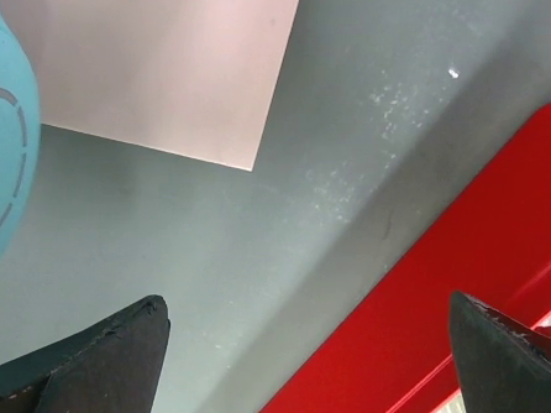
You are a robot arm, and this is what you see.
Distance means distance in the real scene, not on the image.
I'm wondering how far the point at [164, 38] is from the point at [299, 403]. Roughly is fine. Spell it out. sixteen centimetres
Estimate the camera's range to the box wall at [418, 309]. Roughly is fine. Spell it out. seventeen centimetres
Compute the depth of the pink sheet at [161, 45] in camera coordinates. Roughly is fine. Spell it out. fourteen centimetres
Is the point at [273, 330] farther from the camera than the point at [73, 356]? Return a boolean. true
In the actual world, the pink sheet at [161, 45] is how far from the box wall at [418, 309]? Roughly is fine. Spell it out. twelve centimetres
